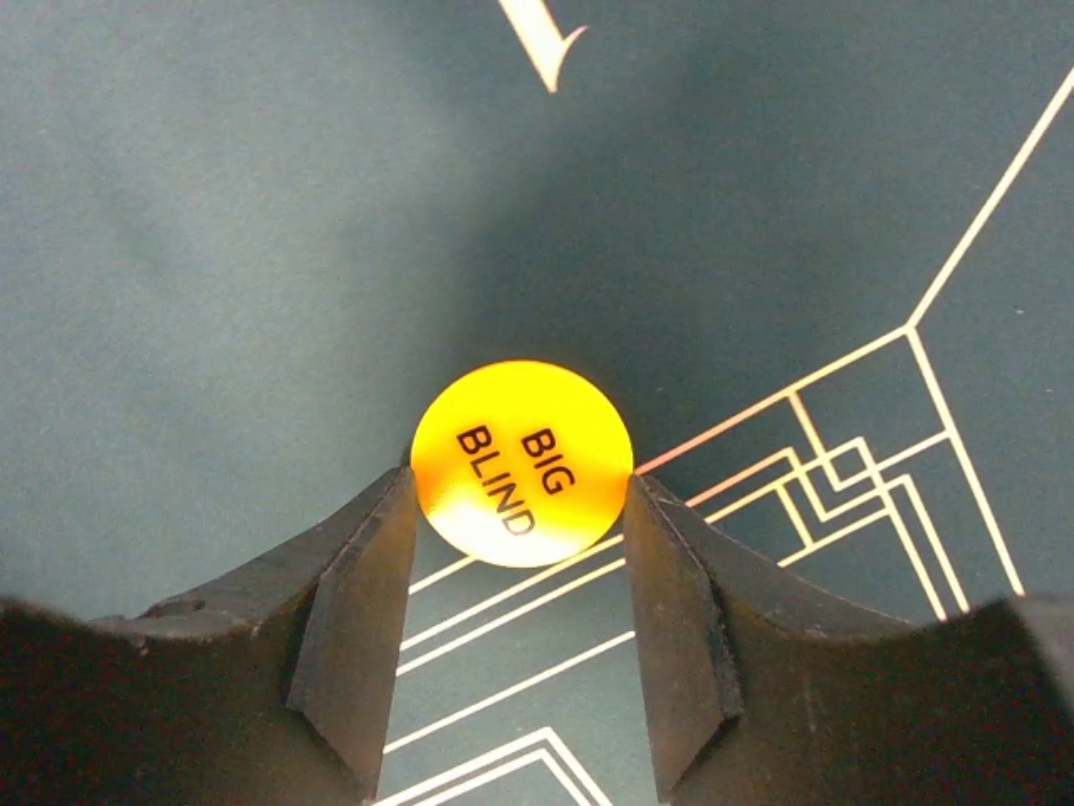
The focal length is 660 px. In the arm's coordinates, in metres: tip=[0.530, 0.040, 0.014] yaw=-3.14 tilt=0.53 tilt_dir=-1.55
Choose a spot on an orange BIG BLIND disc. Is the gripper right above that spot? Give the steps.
Orange BIG BLIND disc: pixel (522, 459)
Spot straight below the gripper: (520, 483)
Offset right in the image ≈ 0.000 m
Offset up in the image ≈ 0.008 m
Image right, in the arm's axes = (cos(yaw), sin(yaw)) = (cos(-3.14), sin(-3.14)) = (-1.000, -0.002)
Image up, in the arm's axes = (-sin(yaw), cos(yaw)) = (0.002, -1.000)
Move = offset right · image right + offset up · image up = 0.000 · (-1.000, -0.002) + 0.008 · (0.002, -1.000) = (0.000, -0.008) m
New position = tip + move = (0.530, 0.040) + (0.000, -0.008) = (0.530, 0.032) m
Distance to move = √(0.000² + (-0.008)²) = 0.008 m
Lined up (within 0.02 m)? 0.008 < 0.02, so yes
